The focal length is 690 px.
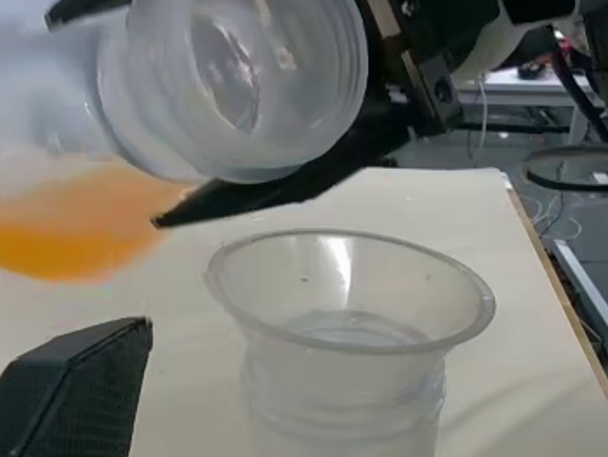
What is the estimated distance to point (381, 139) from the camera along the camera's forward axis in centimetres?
16.5

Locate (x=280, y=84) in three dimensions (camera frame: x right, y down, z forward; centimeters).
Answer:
(-0.5, -3.0, 14.7)

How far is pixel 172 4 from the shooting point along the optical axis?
0.456ft

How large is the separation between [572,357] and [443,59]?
0.25m

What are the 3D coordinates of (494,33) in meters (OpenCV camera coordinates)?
(0.045, -0.046, 0.165)

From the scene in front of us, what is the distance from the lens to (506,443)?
0.941 feet

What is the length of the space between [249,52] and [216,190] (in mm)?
38

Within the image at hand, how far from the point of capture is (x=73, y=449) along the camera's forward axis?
0.07m

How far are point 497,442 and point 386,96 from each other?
18.7 centimetres

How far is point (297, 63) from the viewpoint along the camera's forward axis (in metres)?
0.15

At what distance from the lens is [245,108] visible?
145 millimetres

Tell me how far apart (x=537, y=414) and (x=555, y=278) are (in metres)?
0.16

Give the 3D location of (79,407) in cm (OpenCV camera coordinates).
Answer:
(-2.4, 1.9, 7.3)

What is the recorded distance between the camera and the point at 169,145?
14.7cm

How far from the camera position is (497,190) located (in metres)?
0.61

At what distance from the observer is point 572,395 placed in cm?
32.4

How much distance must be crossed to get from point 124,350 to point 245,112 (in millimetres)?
68
